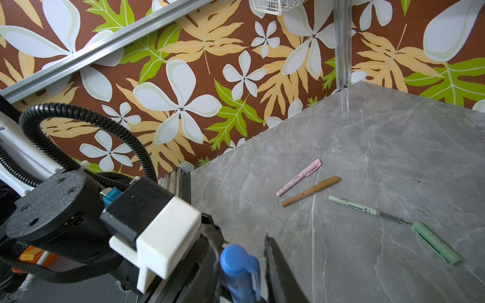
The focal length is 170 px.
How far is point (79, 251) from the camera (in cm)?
14.0
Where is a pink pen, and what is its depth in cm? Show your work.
Position in the image: (312, 167)
Edge pixels: (277, 195), (320, 161)
Size in pixels = sqrt((320 - 277)^2 + (195 - 161)^2) = 55 px
True size ≈ 13.7 cm
Depth = focal length * true size / size in pixels = 170 * 13.7 / 55 = 42.3 cm
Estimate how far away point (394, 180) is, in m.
0.337
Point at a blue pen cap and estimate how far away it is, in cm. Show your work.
Position in the image: (240, 264)
Edge pixels: (226, 275), (260, 271)
Size in pixels = sqrt((260 - 226)^2 + (275 - 271)^2) = 34 px
True size ≈ 1.6 cm
Depth = focal length * true size / size in pixels = 170 * 1.6 / 34 = 8.0 cm
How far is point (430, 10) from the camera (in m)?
0.378
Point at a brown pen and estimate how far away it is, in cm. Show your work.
Position in the image: (332, 180)
Edge pixels: (281, 205), (339, 177)
Size in pixels = sqrt((339 - 281)^2 + (205 - 177)^2) = 64 px
True size ≈ 14.0 cm
Depth = focal length * true size / size in pixels = 170 * 14.0 / 64 = 37.2 cm
